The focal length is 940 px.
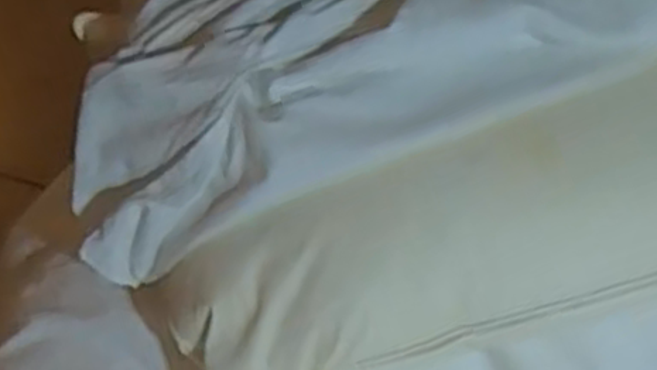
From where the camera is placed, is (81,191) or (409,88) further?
(81,191)

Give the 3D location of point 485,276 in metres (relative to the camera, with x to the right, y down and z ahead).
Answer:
(0.108, 0.063, 0.648)

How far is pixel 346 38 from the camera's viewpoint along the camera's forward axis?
66.5 centimetres

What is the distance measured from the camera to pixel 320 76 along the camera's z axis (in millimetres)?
651

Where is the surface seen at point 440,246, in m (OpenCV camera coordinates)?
(0.076, 0.042, 0.637)

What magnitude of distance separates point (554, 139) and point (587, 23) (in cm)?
10.1

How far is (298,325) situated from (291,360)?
0.078ft

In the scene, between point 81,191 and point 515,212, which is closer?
point 515,212

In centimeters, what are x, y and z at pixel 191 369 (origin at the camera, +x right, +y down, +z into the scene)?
(-9.7, 13.1, 68.6)

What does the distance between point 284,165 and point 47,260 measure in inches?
11.02

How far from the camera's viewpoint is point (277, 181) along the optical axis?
638 millimetres

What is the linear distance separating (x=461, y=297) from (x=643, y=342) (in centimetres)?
18.1

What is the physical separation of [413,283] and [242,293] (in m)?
0.114

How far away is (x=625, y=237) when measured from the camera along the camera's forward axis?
663mm

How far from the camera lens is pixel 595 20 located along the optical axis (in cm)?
67.6

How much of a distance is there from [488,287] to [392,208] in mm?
92

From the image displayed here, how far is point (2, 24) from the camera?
5.292 feet

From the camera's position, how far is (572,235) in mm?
655

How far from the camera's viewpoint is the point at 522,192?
641 millimetres

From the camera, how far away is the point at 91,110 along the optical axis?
716 mm
